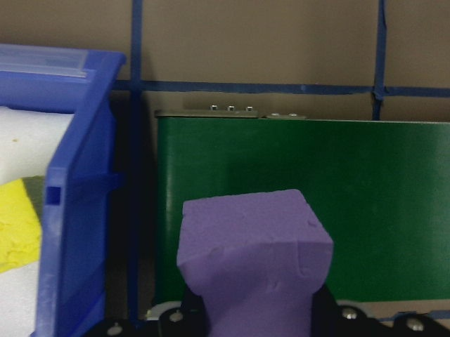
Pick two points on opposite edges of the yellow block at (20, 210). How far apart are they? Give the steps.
Physical size ~ 6.1 cm
Edges: (20, 179), (20, 266)
Apparent size = 266 - 179 = 87 px
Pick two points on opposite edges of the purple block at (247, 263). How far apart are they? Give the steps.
Physical size ~ 5.6 cm
Edges: (177, 263), (330, 263)
Apparent size = 330 - 177 = 153 px
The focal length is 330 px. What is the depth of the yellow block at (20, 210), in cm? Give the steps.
Depth = focal length * physical size / apparent size = 330 * 6.1 / 87 = 23.1 cm
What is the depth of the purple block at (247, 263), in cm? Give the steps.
Depth = focal length * physical size / apparent size = 330 * 5.6 / 153 = 12.1 cm
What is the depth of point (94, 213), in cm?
25.6
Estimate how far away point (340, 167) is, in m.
0.258
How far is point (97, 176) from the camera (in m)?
0.249
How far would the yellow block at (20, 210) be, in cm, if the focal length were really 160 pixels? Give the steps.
Depth = focal length * physical size / apparent size = 160 * 6.1 / 87 = 11.2 cm
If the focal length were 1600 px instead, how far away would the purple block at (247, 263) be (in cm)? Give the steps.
Depth = focal length * physical size / apparent size = 1600 * 5.6 / 153 = 58.6 cm
